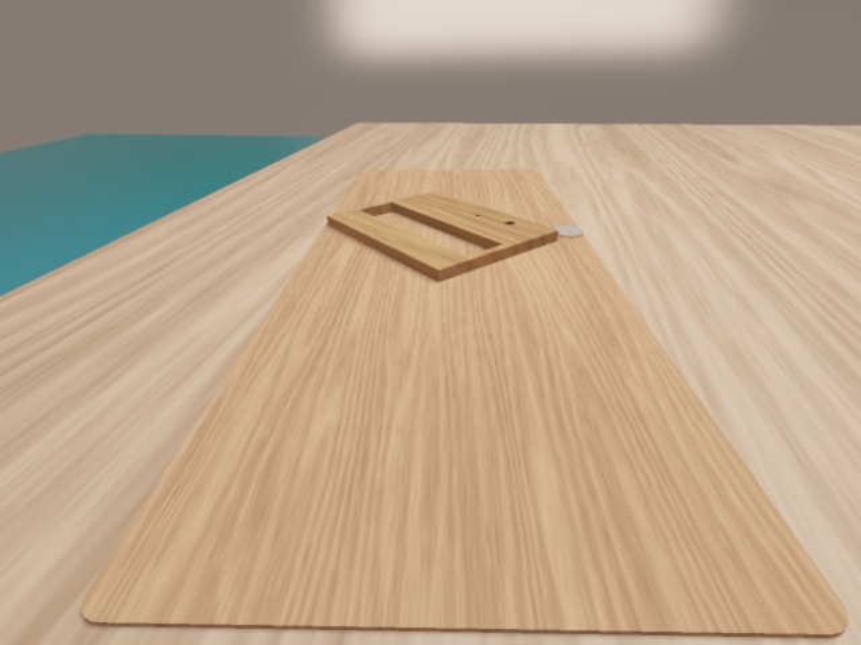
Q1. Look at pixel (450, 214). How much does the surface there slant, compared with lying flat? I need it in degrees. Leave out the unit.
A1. 0

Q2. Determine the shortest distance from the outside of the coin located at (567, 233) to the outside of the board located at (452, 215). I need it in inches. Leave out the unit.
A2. 0.3

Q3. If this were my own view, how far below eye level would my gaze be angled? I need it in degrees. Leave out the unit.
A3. 29

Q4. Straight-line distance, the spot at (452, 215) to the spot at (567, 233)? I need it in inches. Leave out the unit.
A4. 3.7

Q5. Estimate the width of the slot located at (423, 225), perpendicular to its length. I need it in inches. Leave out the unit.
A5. 1.4

